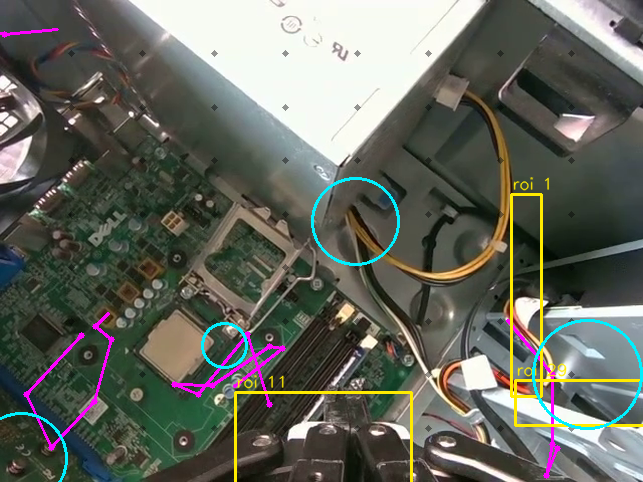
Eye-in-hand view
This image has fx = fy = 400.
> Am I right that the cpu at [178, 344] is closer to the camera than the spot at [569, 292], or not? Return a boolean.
false
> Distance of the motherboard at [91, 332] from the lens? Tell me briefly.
0.234 metres.
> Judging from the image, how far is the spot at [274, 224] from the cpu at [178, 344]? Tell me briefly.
~0.090 metres
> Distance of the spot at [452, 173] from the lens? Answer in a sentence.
It's about 0.268 metres away.
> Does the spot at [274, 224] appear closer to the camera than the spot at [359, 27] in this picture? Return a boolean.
false
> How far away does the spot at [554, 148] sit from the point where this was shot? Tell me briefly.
0.126 metres, roughly.
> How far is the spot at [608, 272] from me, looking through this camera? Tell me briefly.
Estimated at 0.175 metres.
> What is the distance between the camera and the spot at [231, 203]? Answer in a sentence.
The depth is 0.256 metres.
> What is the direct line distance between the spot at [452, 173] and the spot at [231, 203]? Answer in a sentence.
It's about 0.148 metres.
